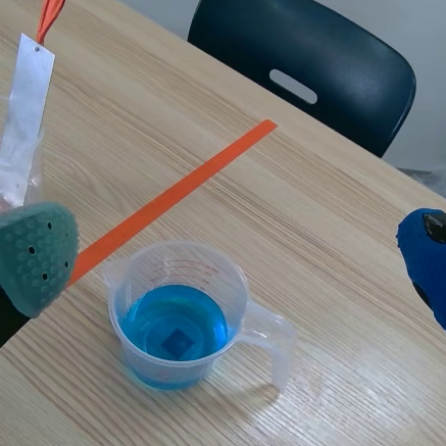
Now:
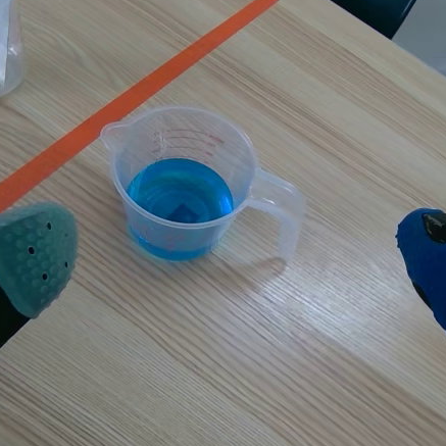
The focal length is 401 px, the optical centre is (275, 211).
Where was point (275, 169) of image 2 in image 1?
[270, 290]
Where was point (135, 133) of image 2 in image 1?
[135, 267]
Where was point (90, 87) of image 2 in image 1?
[99, 211]
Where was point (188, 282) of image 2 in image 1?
[179, 412]
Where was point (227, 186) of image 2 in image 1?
[222, 312]
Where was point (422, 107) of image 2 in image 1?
hidden
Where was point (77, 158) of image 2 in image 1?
[79, 282]
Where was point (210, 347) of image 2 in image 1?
out of view
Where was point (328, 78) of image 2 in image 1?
[322, 197]
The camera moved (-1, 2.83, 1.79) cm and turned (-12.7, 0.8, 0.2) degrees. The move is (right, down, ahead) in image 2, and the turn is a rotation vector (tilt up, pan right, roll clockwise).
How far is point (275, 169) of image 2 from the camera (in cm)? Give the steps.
In image 1: (270, 290)
Lens distortion: small
Without the rotation = (270, 290) rotated by (12.7, -0.8, -0.2) degrees = (265, 200)
Parallax in y = 200 - 169 = 31 px
Pixels from centre = 200 - 211 = -11 px
Depth = (focal length · move down - pixels from centre · move ahead) / parallax = (401 · 2.83 - (-11) · 1.79) / 31 = (1134.83 - (-19.69)) / 31 = 1154.52 / 31 = 37.2 cm
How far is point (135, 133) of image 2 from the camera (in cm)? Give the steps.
In image 1: (135, 267)
Lens distortion: small
Without the rotation = (135, 267) rotated by (12.7, -0.8, -0.2) degrees = (130, 178)
Parallax in y = 178 - 133 = 45 px
Pixels from centre = 178 - 211 = -33 px
Depth = (focal length · move down - pixels from centre · move ahead) / parallax = (401 · 2.83 - (-33) · 1.79) / 45 = (1134.83 - (-59.07)) / 45 = 1193.9 / 45 = 26.5 cm
